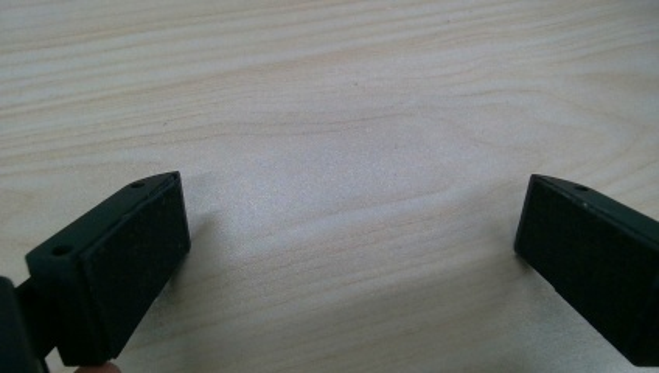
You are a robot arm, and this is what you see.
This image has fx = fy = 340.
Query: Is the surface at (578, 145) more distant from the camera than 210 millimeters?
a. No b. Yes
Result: a
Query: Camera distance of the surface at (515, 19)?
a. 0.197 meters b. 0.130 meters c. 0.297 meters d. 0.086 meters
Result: b
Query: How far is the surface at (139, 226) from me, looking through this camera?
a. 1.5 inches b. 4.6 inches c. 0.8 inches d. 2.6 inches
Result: d
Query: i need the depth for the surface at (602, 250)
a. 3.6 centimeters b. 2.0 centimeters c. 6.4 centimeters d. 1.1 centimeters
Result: c
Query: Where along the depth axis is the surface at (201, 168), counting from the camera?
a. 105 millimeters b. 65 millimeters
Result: a
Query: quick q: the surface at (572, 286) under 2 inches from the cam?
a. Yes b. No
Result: b
